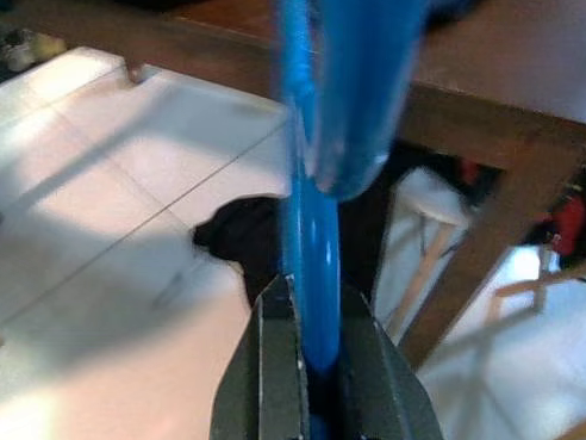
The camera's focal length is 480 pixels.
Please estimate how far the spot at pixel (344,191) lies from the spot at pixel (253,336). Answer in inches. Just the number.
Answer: 1.3
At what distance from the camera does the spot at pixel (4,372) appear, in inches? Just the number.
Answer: 35.3
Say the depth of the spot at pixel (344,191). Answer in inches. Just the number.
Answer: 2.5
